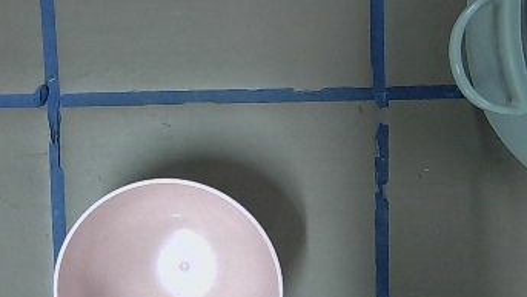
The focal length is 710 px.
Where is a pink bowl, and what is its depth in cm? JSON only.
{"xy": [166, 290], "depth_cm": 52.6}
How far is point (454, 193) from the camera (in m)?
0.53
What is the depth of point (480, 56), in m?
0.43
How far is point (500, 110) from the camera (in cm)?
39.9
